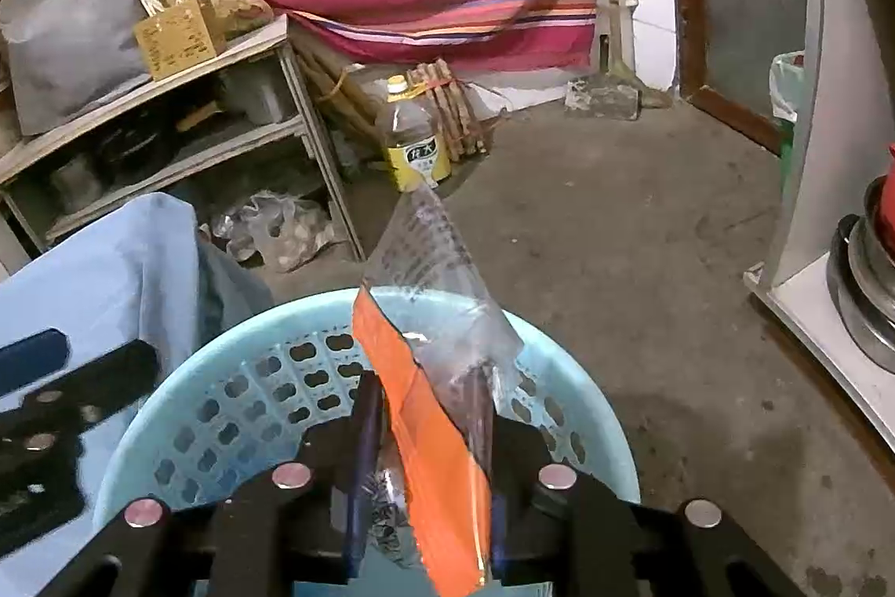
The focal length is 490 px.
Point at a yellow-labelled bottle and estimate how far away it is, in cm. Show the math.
Location: (409, 133)
Edge pixels: (381, 140), (437, 124)
Size in the image = √((437 - 381)² + (140 - 124)²) = 58 px
Real size ≈ 14.5 cm
Distance from the camera = focal length · real size / size in the image = 490 · 14.5 / 58 = 122.5 cm
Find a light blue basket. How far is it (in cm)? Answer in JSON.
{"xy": [201, 434], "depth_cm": 25.3}
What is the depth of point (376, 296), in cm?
12.2
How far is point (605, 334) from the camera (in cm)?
83.1
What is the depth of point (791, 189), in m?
0.503
